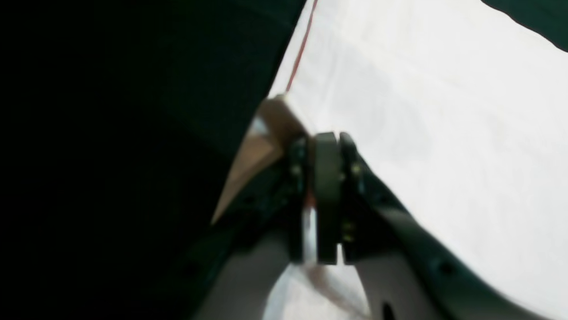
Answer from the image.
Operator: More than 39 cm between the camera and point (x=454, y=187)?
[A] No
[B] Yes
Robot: A
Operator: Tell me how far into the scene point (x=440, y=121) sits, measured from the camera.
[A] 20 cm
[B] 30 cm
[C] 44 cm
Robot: A
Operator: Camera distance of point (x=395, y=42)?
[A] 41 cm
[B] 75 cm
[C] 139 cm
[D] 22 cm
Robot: D
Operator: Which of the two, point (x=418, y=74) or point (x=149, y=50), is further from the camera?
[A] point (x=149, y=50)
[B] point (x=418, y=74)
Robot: B
